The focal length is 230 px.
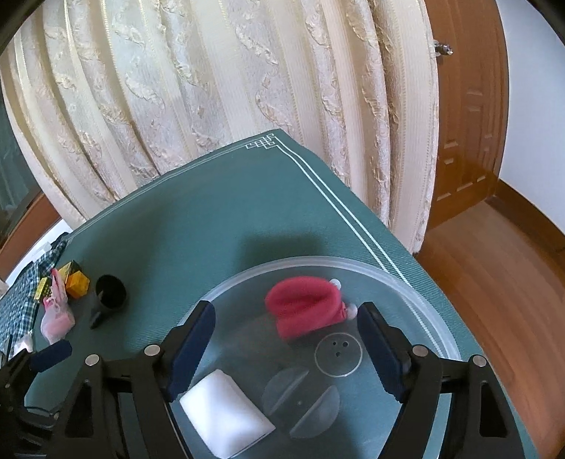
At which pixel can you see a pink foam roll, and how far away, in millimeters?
(306, 305), 165 millimeters

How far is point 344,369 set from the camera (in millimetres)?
142

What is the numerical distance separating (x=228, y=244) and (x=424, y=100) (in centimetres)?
55.2

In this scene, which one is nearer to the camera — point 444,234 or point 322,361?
point 322,361

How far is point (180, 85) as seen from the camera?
0.403 meters

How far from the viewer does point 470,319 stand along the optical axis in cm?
66.5

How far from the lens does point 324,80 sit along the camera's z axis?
431 mm

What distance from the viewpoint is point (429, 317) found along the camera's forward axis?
12.2cm

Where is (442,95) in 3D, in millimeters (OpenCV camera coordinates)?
(634, -550, 627)

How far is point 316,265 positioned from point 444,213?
122.1 cm

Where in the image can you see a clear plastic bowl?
(438, 325)

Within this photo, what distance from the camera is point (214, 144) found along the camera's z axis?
1.740 ft

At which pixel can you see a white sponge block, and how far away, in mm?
(227,416), 112 mm

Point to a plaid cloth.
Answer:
(21, 299)

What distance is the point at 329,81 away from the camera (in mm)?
433

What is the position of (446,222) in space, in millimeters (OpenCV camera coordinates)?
(942, -53, 1064)

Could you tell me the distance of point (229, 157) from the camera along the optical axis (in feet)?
1.604

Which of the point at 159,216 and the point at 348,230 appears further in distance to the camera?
the point at 159,216

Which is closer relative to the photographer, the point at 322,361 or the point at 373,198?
the point at 322,361

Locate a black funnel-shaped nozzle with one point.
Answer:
(108, 295)

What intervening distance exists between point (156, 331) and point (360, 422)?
0.216 metres

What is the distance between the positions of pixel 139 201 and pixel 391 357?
0.560 metres
